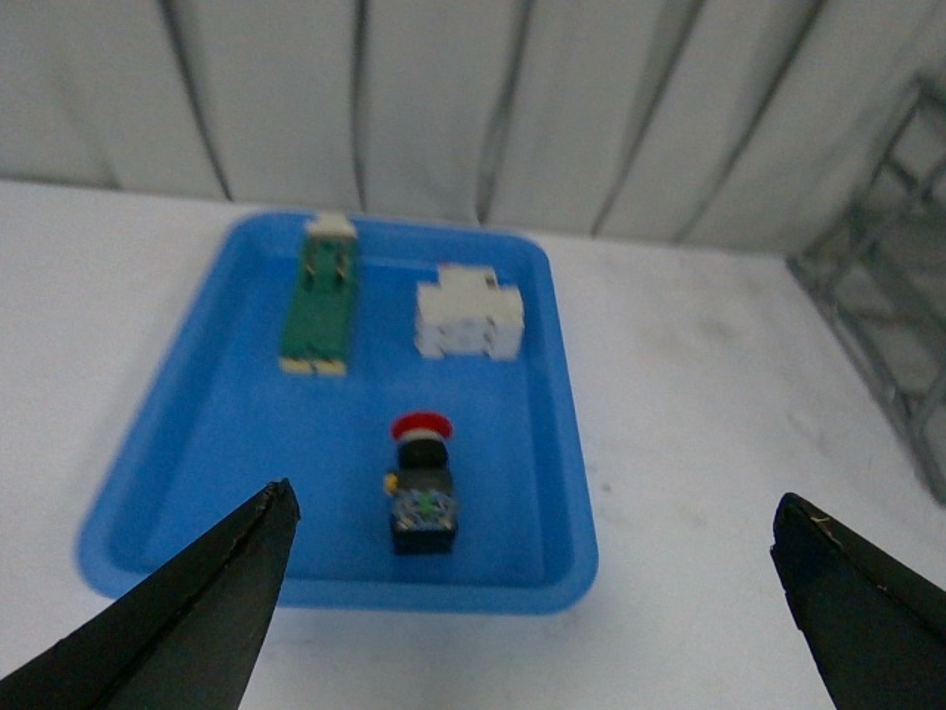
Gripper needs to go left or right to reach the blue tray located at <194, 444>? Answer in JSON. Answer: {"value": "left"}
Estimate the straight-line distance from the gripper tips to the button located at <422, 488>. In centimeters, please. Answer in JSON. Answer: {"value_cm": 21.1}
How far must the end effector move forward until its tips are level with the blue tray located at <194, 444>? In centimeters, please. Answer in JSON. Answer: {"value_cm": 20.5}
